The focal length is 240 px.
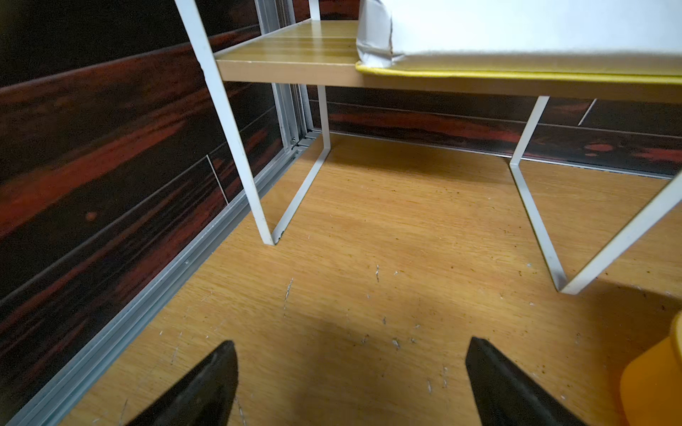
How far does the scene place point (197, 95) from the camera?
0.968 feet

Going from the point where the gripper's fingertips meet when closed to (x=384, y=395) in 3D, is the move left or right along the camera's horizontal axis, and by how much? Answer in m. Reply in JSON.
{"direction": "right", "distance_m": 0.025}

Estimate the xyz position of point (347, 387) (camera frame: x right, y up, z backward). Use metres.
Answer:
(-0.001, -0.115, -0.170)

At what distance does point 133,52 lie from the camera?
8.88 inches

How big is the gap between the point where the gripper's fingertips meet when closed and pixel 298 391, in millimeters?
106

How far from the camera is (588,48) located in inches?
3.65

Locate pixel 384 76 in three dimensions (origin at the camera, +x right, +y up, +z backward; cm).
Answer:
(1.8, 6.6, -12.1)

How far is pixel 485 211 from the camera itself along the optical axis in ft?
0.964

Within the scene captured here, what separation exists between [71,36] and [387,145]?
1.218ft

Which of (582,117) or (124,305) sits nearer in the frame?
(124,305)

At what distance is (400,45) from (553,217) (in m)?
0.292

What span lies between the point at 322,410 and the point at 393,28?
21.1 cm

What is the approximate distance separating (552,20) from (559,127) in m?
0.370

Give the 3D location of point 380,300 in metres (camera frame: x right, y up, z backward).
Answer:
(0.028, -0.072, -0.216)

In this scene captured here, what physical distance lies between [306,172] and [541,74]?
30.5 cm

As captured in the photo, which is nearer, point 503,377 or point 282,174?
point 503,377

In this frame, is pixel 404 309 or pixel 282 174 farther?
pixel 282 174

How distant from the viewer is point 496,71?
10.5cm

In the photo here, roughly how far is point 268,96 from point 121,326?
0.358 m

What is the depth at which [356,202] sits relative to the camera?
31.4cm

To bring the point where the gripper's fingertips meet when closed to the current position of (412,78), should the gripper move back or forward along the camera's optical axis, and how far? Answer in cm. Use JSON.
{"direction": "forward", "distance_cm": 2.0}

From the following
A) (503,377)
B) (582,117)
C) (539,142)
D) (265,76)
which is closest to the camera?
(503,377)

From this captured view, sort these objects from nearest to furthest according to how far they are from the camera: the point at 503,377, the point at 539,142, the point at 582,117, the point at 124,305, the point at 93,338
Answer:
1. the point at 503,377
2. the point at 93,338
3. the point at 124,305
4. the point at 582,117
5. the point at 539,142

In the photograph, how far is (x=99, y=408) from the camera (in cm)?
16.9

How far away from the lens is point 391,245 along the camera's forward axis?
26.1 cm

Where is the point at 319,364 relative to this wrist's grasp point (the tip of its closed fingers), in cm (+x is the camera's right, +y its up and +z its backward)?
(-2.3, -5.6, -8.6)

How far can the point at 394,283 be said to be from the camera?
228mm
